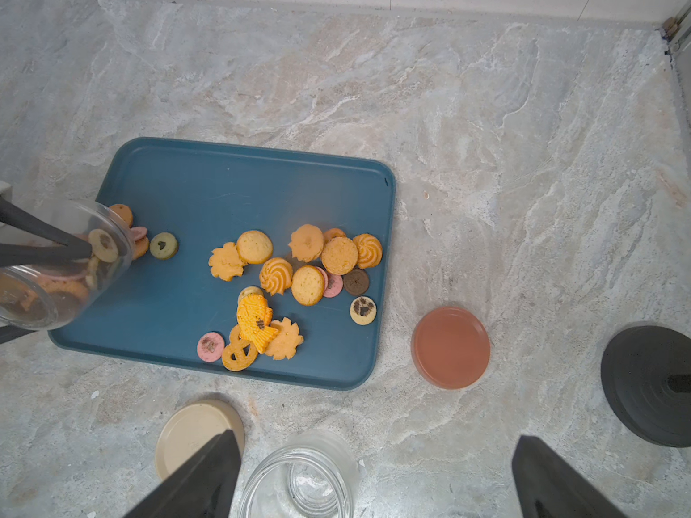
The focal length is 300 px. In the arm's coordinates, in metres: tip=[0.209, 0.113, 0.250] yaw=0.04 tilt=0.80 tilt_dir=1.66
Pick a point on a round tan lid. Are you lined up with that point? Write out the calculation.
Round tan lid: pixel (448, 338)
Where the gripper would land if lowered vertically: (386, 407)
Error right in the image ≈ 0.068 m
Error up in the image ≈ 0.066 m
Image right, in the arm's axes = (cos(yaw), sin(yaw)) = (cos(0.04), sin(0.04)) = (0.999, 0.040)
Image up, in the arm's axes = (-sin(yaw), cos(yaw)) = (-0.040, 0.999)
Move = error right * image right + error up * image up = 0.068 * (0.999, 0.040) + 0.066 * (-0.040, 0.999) = (0.065, 0.069) m
New position = tip + move = (0.209, 0.113) + (0.065, 0.069) = (0.274, 0.182) m
Length of the move = sqrt(0.065^2 + 0.069^2) = 0.095 m
Lined up (within 0.02 m)? 0.095 >= 0.02, so no
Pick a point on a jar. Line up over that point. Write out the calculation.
Jar: pixel (35, 297)
Where the gripper would land if lowered vertically: (386, 407)
Error right in the image ≈ -0.295 m
Error up in the image ≈ 0.082 m
Image right, in the arm's axes = (cos(yaw), sin(yaw)) = (cos(0.04), sin(0.04)) = (0.999, 0.040)
Image up, in the arm's axes = (-sin(yaw), cos(yaw)) = (-0.040, 0.999)
Move = error right * image right + error up * image up = -0.295 * (0.999, 0.040) + 0.082 * (-0.040, 0.999) = (-0.298, 0.070) m
New position = tip + move = (0.209, 0.113) + (-0.298, 0.070) = (-0.089, 0.183) m
Length of the move = sqrt((-0.298)^2 + 0.070^2) = 0.306 m
Lined up before the move (within 0.02 m)? 0.306 >= 0.02, so no
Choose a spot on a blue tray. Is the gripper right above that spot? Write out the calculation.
Blue tray: pixel (201, 191)
Where the gripper would land if lowered vertically: (386, 407)
Error right in the image ≈ -0.244 m
Error up in the image ≈ 0.245 m
Image right, in the arm's axes = (cos(yaw), sin(yaw)) = (cos(0.04), sin(0.04)) = (0.999, 0.040)
Image up, in the arm's axes = (-sin(yaw), cos(yaw)) = (-0.040, 0.999)
Move = error right * image right + error up * image up = -0.244 * (0.999, 0.040) + 0.245 * (-0.040, 0.999) = (-0.254, 0.235) m
New position = tip + move = (0.209, 0.113) + (-0.254, 0.235) = (-0.045, 0.348) m
Length of the move = sqrt((-0.254)^2 + 0.235^2) = 0.346 m
Lined up (within 0.02 m)? 0.346 >= 0.02, so no
